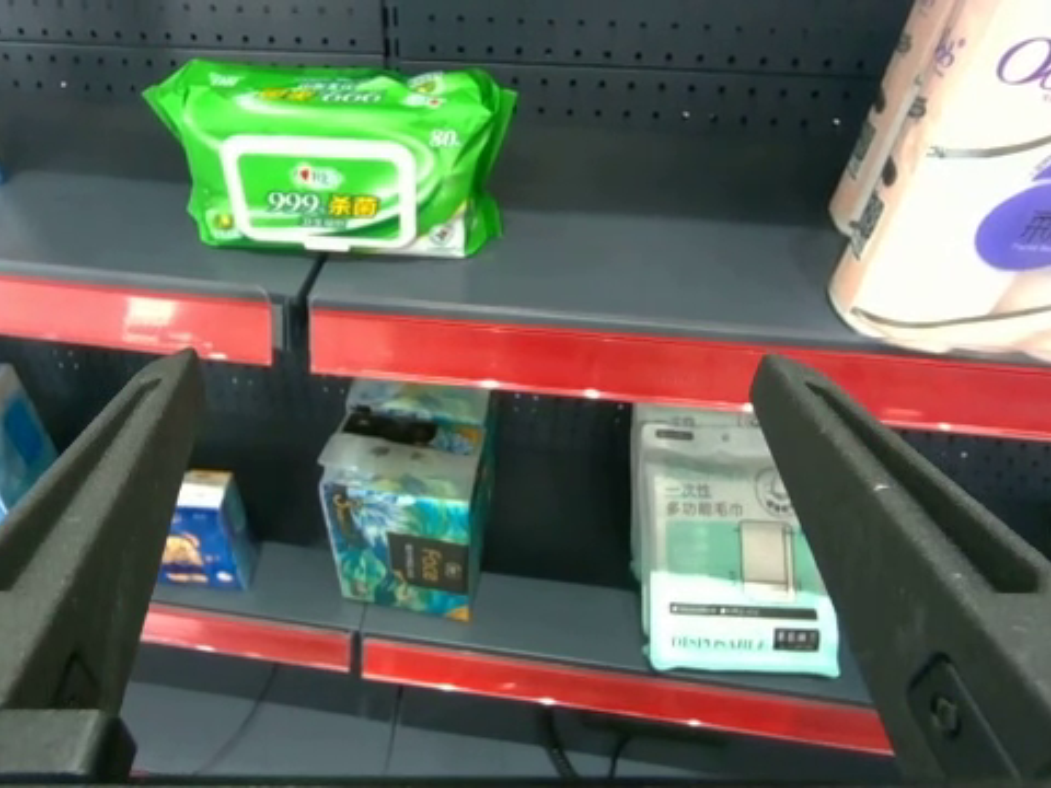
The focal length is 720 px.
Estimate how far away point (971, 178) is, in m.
0.339
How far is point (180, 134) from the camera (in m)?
0.424
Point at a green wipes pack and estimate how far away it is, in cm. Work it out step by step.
Pixel: (338, 154)
Endpoints: (187, 154), (491, 164)
Size in pixels = sqrt((491 - 187)^2 + (164 - 154)^2) = 304 px
Real size ≈ 18.4 cm
Distance = focal length * real size / size in pixels = 720 * 18.4 / 304 = 43.6 cm
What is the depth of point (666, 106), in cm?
59.5
